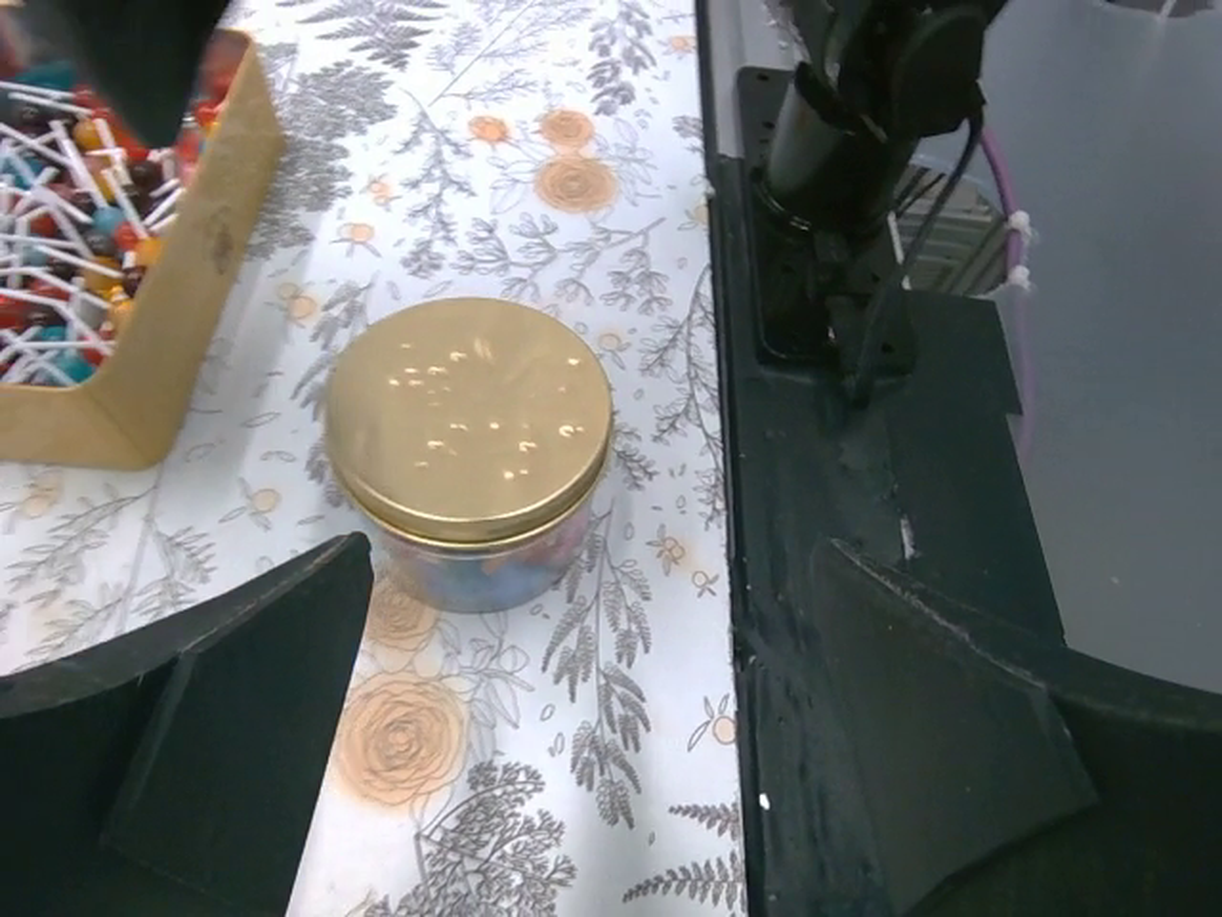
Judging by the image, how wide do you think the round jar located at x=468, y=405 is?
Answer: around 7.7 centimeters
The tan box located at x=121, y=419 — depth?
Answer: around 24.4 centimeters
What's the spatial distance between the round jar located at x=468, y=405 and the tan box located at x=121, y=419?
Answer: around 12.4 centimeters
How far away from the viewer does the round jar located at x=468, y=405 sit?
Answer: around 21.4 centimeters
